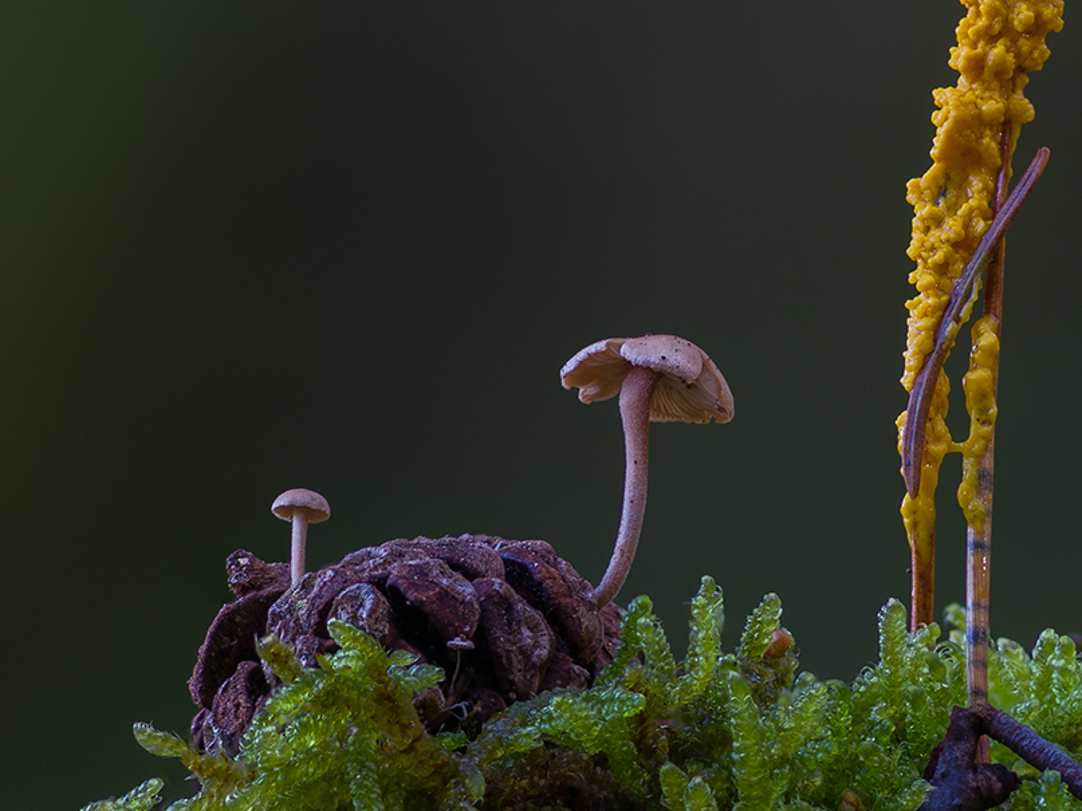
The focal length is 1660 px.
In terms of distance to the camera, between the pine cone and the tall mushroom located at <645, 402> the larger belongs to the tall mushroom.
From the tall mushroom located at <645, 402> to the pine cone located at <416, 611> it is four centimetres.
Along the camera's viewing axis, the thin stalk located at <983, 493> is thirteen centimetres out.
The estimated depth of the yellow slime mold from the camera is thirteen centimetres.
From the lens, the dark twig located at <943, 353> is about thirteen centimetres away.
